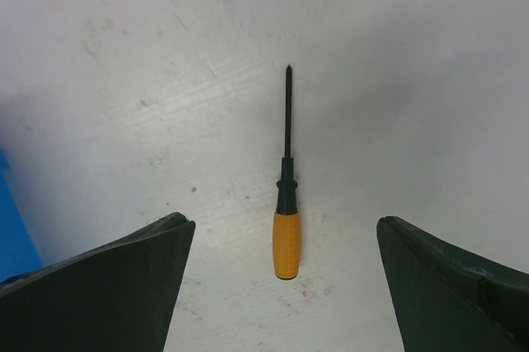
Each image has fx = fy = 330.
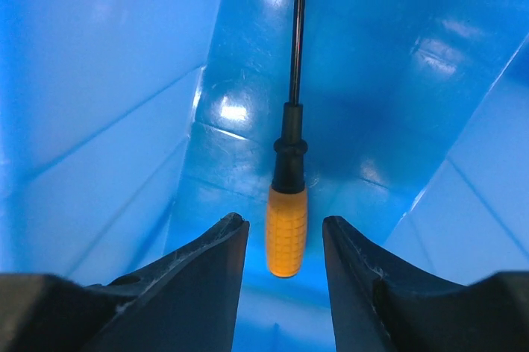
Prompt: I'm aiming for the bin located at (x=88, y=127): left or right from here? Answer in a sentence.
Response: For alignment with the bin located at (x=88, y=127), the direction of travel is left.

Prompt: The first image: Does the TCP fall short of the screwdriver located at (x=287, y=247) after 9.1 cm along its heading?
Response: No

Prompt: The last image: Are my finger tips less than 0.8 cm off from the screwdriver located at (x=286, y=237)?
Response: No

